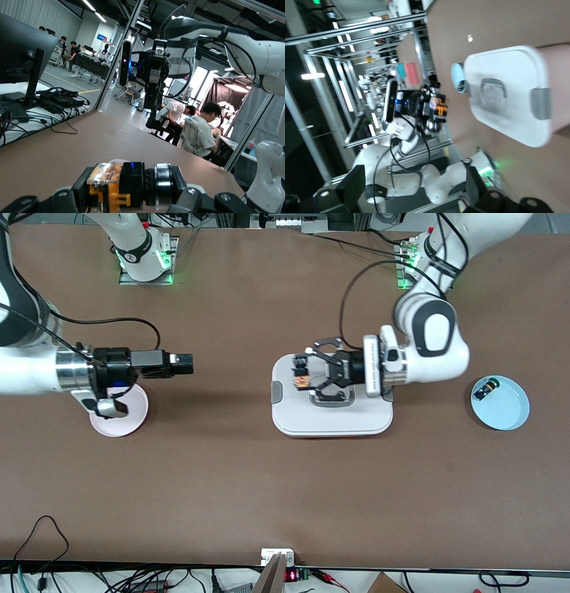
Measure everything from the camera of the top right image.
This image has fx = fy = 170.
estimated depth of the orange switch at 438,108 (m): 0.422
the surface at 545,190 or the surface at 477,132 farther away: surface at 477,132
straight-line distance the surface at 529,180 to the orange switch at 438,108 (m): 0.552
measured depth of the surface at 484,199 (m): 0.101
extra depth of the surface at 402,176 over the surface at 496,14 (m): 0.267
